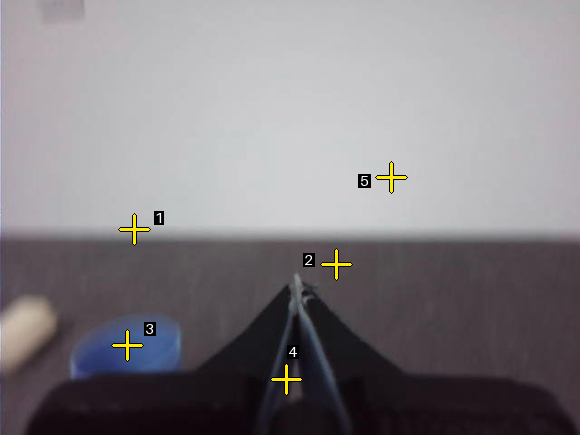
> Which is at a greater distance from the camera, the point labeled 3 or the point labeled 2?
the point labeled 2
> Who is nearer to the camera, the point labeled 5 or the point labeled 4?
the point labeled 4
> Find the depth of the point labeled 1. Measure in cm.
86.4 centimetres
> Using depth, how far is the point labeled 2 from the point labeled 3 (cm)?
41.4 centimetres
